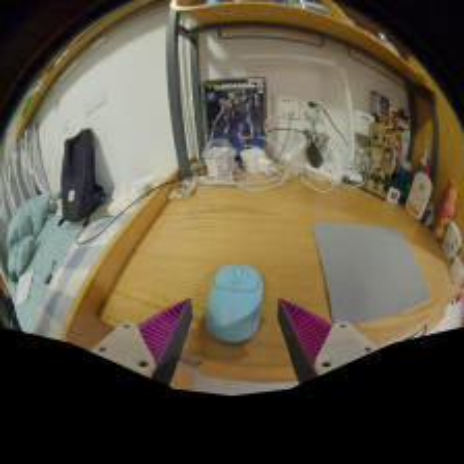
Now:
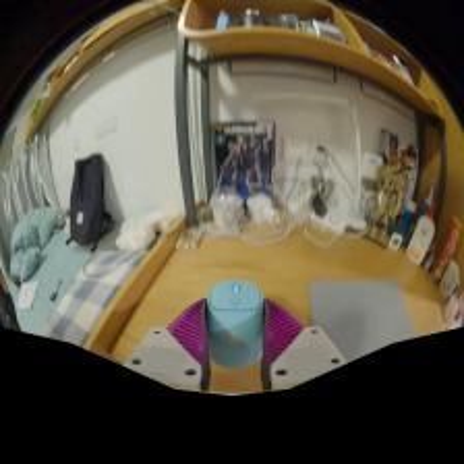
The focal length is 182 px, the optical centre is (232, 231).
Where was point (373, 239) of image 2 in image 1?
[371, 191]
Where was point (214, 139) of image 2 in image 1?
[205, 98]
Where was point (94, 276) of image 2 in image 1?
[85, 242]
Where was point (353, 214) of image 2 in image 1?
[348, 167]
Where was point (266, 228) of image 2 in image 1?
[261, 177]
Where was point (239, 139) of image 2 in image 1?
[230, 95]
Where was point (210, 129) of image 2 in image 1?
[200, 90]
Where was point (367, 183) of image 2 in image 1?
[361, 138]
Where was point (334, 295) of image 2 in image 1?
[339, 235]
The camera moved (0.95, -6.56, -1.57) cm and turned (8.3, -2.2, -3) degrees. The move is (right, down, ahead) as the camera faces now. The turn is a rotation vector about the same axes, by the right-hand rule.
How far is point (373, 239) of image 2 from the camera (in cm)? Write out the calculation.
In image 1: (371, 191)
Lens distortion: too large to triangulate
Depth ≈ 44.9 cm
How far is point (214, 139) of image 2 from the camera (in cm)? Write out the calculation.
In image 1: (205, 98)
Lens distortion: too large to triangulate
Depth ≈ 51.5 cm
